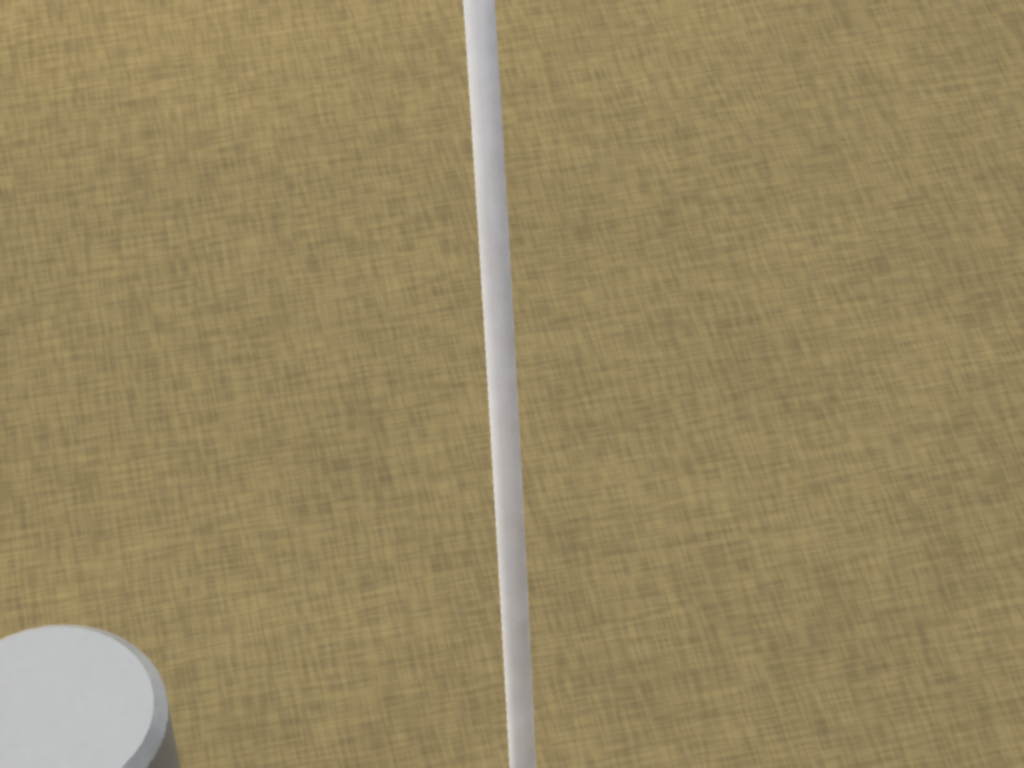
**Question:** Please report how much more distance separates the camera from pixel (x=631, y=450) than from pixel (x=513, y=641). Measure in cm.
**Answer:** 36.2 cm.

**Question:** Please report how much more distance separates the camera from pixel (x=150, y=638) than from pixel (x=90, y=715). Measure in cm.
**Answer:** 15.7 cm.

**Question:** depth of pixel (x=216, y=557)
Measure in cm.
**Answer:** 111.3 cm.

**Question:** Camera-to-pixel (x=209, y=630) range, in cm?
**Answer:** 109.0 cm.

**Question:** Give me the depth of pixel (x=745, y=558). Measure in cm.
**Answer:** 110.6 cm.

